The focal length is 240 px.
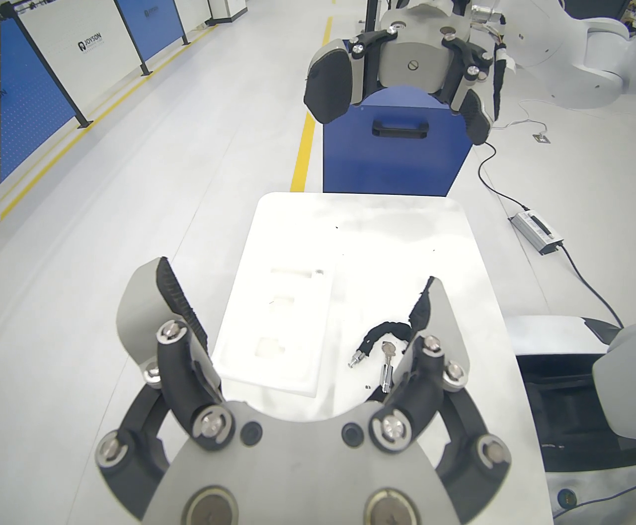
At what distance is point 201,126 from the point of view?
2236mm

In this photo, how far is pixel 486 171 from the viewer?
5.485ft

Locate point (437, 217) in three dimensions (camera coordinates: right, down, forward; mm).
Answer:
(372, -137, 654)

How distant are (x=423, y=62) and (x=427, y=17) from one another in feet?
0.101

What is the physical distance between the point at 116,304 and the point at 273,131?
5.890 feet

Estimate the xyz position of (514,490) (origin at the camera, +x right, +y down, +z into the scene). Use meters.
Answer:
(0.330, 0.352, 0.327)

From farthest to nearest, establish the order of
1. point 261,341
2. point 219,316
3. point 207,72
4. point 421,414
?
1. point 207,72
2. point 219,316
3. point 261,341
4. point 421,414

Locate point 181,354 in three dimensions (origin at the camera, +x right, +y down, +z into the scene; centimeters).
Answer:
(-4.0, 2.8, 7.6)

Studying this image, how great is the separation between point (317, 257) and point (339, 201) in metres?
0.237

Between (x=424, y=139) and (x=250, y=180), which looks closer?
(x=424, y=139)

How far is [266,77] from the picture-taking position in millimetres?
2784

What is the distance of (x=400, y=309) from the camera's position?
0.511 metres

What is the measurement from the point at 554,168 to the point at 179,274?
2.745 meters

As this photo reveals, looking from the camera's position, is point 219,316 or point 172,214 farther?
point 172,214

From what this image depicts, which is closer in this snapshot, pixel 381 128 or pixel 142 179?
pixel 381 128

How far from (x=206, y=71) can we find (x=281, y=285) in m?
3.889

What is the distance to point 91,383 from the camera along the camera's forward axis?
104.5cm

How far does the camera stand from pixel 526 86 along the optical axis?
2.435 m

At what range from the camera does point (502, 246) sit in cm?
131.5

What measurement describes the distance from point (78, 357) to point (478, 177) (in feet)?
8.705

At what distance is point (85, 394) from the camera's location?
1.018 m

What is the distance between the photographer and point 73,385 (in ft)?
3.416

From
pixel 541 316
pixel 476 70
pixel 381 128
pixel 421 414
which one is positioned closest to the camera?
pixel 421 414
